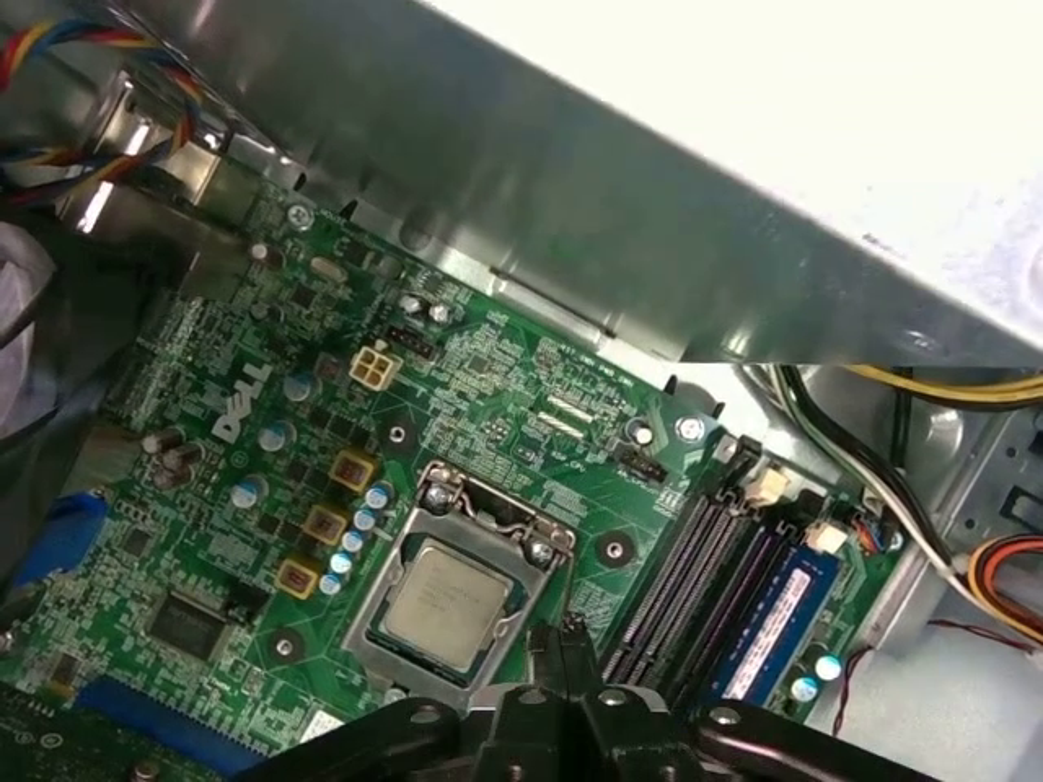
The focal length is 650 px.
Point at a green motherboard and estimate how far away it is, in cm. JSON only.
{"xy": [295, 406], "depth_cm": 19.6}
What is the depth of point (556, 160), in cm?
7.4
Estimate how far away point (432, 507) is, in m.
0.195
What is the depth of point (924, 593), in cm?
20.7
